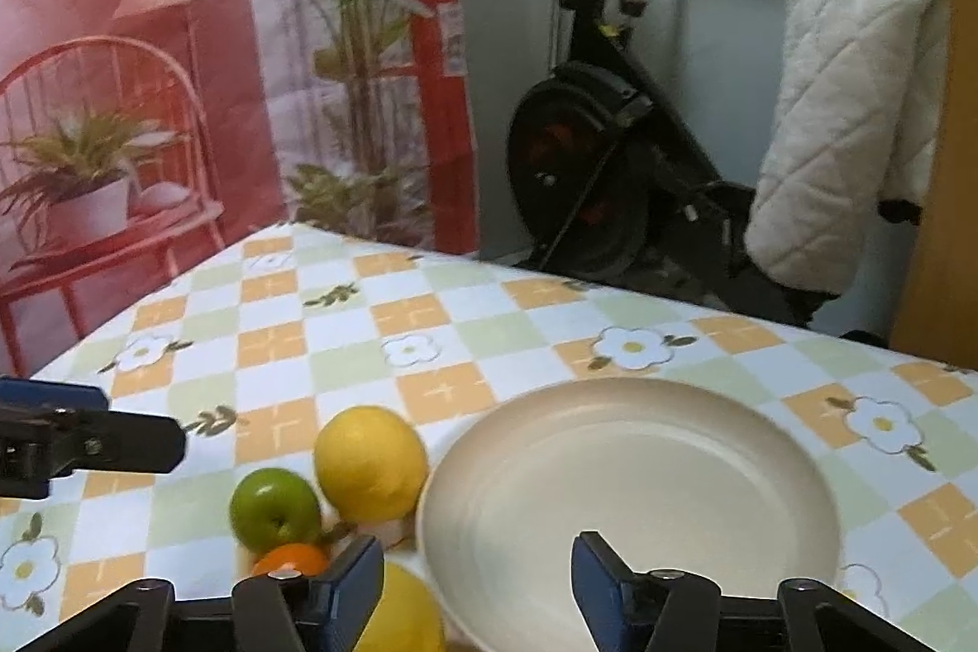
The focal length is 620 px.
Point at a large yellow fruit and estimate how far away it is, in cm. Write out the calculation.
Pixel: (369, 456)
Endpoints: (371, 406), (371, 522)
Span in pixels = 522 - 406 = 116 px
Real span ~ 5.5 cm
Depth = focal length * real span / span in pixels = 620 * 5.5 / 116 = 29.4 cm
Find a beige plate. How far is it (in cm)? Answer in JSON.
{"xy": [686, 478], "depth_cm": 30.3}
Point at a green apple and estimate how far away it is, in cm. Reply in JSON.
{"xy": [273, 504], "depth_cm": 26.7}
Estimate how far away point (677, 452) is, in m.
0.318
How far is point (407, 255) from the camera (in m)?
0.569
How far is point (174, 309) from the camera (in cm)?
52.1
